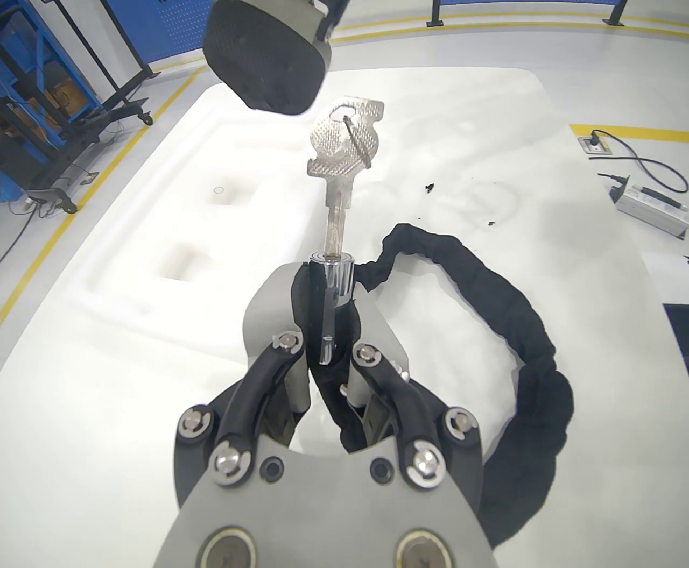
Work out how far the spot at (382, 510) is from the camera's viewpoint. 51 mm
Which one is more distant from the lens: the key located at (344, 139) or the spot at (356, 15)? the spot at (356, 15)
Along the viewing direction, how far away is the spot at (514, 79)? 376 mm
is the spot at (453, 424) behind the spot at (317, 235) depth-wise no
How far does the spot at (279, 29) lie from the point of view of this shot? 66 mm
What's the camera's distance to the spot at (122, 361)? 217 mm
